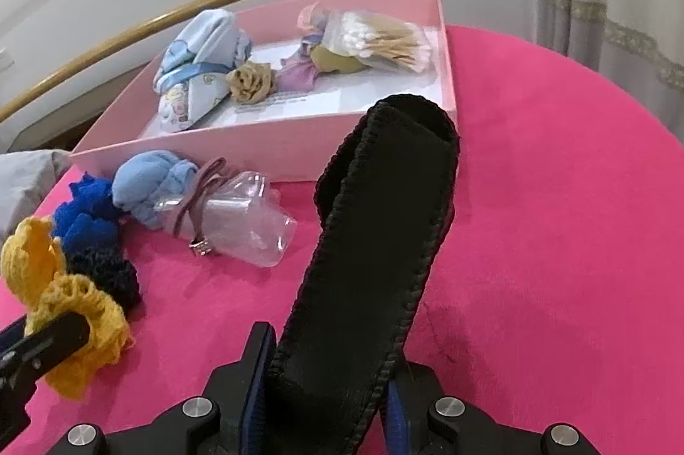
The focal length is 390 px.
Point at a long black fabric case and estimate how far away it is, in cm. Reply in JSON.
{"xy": [375, 222], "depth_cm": 9.6}
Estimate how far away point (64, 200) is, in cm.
31.8
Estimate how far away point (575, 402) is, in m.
0.12
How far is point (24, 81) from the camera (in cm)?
126.9
